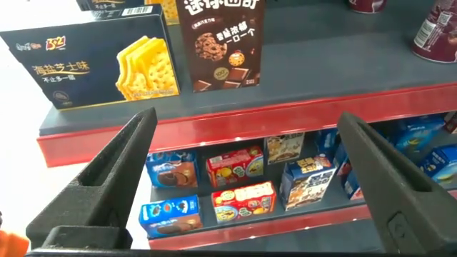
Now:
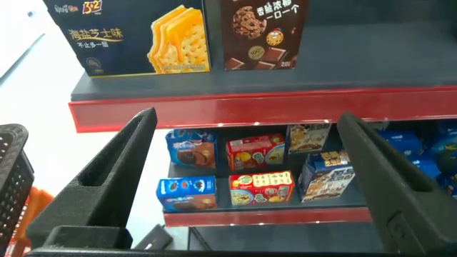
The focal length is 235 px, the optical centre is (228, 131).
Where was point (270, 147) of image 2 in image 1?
[250, 160]
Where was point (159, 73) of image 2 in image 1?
[129, 101]
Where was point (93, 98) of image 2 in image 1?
[63, 130]
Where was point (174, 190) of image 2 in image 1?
[157, 215]
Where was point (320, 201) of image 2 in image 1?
[303, 208]
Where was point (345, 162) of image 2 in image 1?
[321, 167]
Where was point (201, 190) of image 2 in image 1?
[184, 211]
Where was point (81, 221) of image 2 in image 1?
on the gripper
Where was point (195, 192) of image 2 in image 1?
[178, 214]
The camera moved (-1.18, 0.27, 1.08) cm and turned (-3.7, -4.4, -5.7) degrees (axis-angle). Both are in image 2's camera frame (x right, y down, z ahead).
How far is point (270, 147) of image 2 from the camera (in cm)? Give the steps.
Match in image 1: (250, 160)
Lens distortion: small
Without the rotation = (250, 160) rotated by (3.7, 4.4, 5.7) degrees = (266, 148)
Shift in x = 266 − 270 = -4 px, too small to triangulate
Depth by eye ≈ 60.4 cm
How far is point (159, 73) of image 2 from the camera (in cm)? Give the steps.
Match in image 1: (129, 101)
Lens distortion: small
Without the rotation = (129, 101) rotated by (3.7, 4.4, 5.7) degrees = (153, 78)
Shift in x = 153 − 159 = -6 px, too small to triangulate
Depth by eye ≈ 30.0 cm
